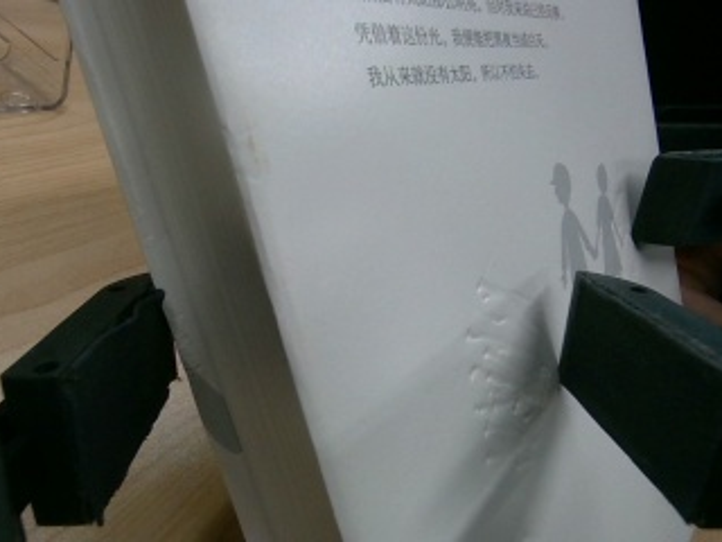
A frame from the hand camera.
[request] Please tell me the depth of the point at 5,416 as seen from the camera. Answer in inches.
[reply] It's about 2.3 inches away.
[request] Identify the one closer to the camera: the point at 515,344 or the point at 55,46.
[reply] Closer: the point at 515,344
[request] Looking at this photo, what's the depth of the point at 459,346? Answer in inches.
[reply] 3.0 inches or so.
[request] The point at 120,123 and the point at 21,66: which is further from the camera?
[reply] I'd go with the point at 21,66.
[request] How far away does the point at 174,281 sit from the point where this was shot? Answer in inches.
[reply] Somewhere near 2.7 inches.
